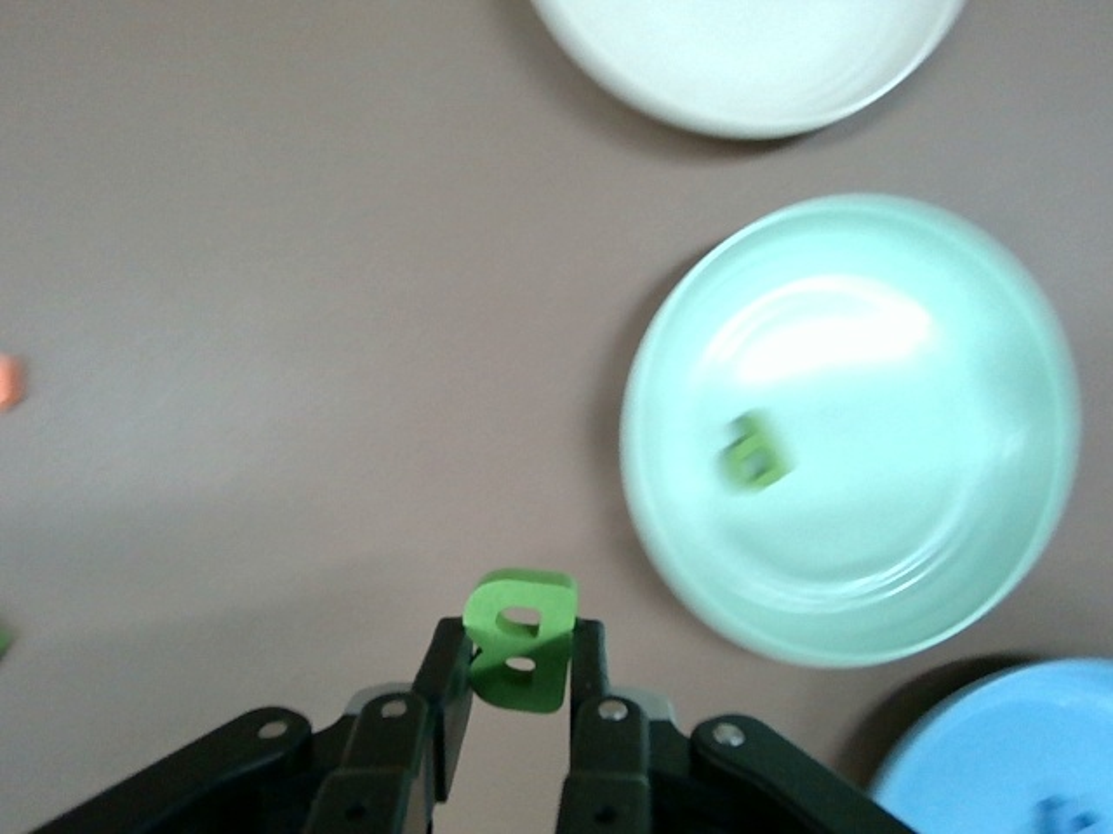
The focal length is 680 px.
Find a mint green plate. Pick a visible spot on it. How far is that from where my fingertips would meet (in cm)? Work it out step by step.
Where the fingertips would meet: pixel (519, 679), depth ≈ 16.4 cm
Mint green plate: pixel (853, 407), depth ≈ 30.3 cm
Ahead = object depth − fingertip depth = 30.3 − 16.4 = 13.9 cm
Right of the fingertips ≈ 14.2 cm
Down from the fingertips ≈ -7.0 cm
Straight-line distance = √(ahead² + right² + down²) = √(13.9² + 14.2² + (-7.0)²) = 21.1 cm
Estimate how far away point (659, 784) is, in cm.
10.4
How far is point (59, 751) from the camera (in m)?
0.286
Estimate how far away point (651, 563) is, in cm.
30.4
